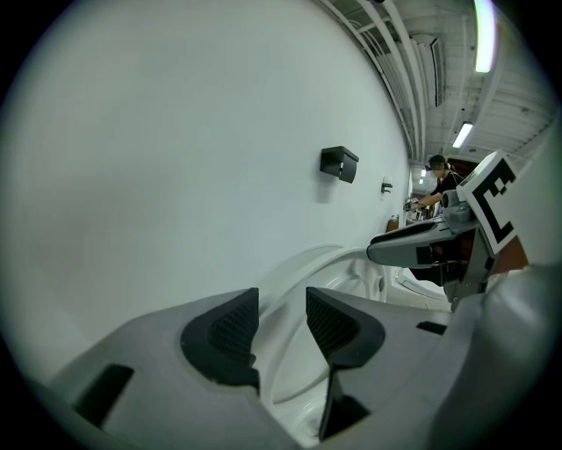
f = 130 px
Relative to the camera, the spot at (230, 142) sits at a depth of 31.1 cm.
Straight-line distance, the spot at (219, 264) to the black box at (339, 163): 56.6 cm.
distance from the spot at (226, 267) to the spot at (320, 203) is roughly 47.5 cm
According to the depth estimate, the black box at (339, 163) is 48.2 cm from the camera.
